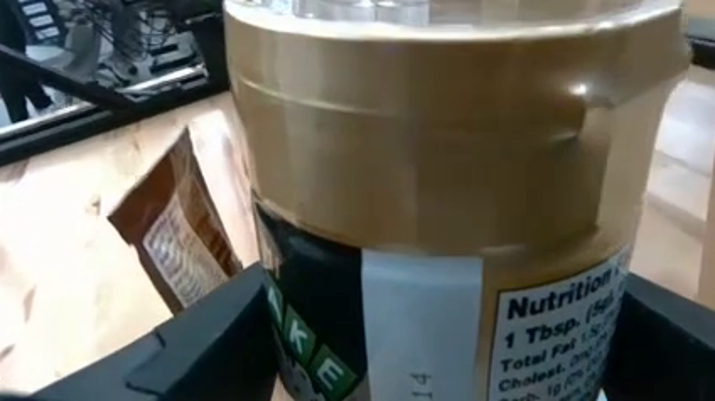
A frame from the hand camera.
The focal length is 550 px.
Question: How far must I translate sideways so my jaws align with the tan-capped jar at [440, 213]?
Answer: left: 5 millimeters

